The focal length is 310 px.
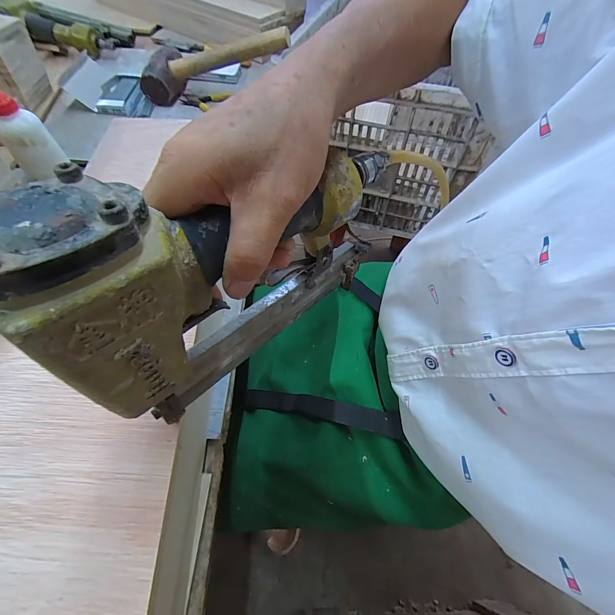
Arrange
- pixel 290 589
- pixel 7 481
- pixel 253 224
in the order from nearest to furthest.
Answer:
pixel 253 224 < pixel 7 481 < pixel 290 589

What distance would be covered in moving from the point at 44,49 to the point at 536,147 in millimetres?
956

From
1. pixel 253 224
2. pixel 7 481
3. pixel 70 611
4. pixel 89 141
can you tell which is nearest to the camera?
pixel 253 224

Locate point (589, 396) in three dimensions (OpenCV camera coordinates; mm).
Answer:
(143, 45, 157)

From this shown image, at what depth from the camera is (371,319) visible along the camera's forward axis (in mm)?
383

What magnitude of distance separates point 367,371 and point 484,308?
0.545ft

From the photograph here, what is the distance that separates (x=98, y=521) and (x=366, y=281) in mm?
358

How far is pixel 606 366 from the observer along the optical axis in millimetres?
151

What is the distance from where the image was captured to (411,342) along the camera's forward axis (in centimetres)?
27.8

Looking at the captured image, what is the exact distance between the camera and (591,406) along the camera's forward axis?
0.514 feet

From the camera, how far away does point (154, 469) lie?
0.212m

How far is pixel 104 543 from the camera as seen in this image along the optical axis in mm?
190

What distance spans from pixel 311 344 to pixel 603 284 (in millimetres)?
324

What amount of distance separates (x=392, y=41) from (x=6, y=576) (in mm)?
391

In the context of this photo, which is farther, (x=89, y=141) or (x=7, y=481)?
(x=89, y=141)

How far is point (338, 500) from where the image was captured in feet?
1.122

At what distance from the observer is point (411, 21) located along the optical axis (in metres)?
0.196

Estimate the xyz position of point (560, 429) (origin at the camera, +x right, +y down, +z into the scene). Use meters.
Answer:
(0.144, 0.069, 0.176)

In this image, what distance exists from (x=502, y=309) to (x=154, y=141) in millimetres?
435

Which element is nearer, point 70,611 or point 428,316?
point 70,611

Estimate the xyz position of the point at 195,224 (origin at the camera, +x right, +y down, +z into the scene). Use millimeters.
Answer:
(-53, -39, 146)

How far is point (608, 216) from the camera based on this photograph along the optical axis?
6.08 inches

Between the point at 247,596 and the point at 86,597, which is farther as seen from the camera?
the point at 247,596
